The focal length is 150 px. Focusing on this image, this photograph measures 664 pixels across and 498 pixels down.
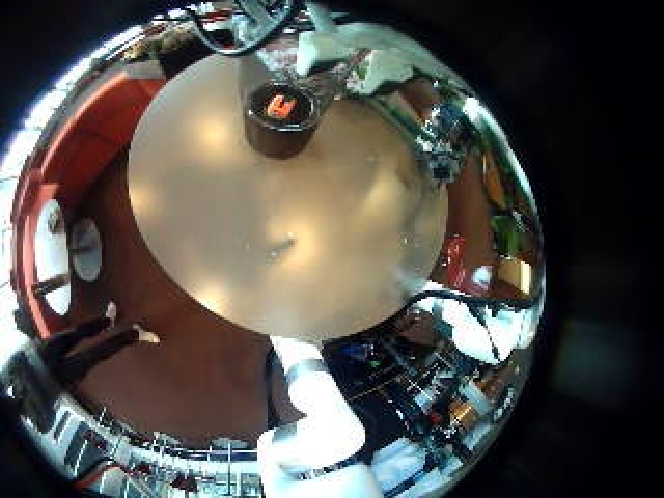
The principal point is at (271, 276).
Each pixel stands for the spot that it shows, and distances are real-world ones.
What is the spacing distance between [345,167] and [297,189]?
0.387 ft

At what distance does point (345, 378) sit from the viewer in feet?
1.303

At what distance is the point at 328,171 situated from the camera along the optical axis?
0.249 metres

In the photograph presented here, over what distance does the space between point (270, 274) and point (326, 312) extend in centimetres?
15.0

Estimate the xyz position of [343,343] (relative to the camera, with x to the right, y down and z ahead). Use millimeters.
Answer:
(243, 219, 454)

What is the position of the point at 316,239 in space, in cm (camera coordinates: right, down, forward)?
(8.9, -7.0, 28.1)

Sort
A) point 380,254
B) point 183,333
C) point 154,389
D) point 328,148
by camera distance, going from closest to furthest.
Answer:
point 328,148 < point 380,254 < point 183,333 < point 154,389

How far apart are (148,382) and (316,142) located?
2.226 metres

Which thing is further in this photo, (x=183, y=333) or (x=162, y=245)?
(x=183, y=333)

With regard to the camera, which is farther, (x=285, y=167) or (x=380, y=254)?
(x=380, y=254)

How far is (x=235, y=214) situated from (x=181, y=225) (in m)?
0.101

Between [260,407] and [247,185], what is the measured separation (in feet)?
6.251

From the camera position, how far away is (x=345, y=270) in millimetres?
302

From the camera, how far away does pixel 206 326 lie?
109.0cm

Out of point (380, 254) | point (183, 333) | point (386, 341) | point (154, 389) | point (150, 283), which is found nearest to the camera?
point (380, 254)

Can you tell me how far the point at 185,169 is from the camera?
0.226 meters

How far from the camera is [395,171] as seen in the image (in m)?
0.253

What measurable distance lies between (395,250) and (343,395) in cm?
38.3

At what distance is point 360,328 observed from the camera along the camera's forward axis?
34.5 cm

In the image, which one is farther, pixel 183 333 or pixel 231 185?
pixel 183 333

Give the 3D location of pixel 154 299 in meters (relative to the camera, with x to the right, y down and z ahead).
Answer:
(-0.863, 0.176, 1.004)

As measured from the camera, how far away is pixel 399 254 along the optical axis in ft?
0.998

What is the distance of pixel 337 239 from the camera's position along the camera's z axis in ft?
0.933
